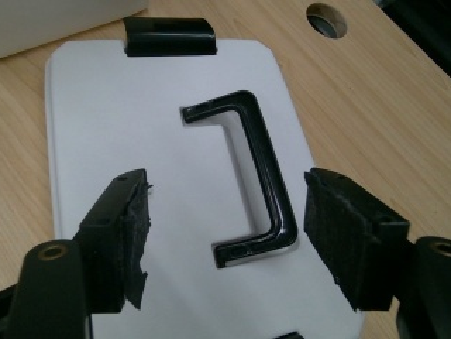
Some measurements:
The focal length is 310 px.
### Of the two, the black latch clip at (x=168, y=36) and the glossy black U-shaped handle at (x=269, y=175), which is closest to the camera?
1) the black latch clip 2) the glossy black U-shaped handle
2)

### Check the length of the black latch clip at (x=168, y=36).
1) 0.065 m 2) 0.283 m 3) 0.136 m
1)

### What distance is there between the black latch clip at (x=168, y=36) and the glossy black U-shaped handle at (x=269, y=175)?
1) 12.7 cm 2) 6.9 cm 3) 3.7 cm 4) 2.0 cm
1)

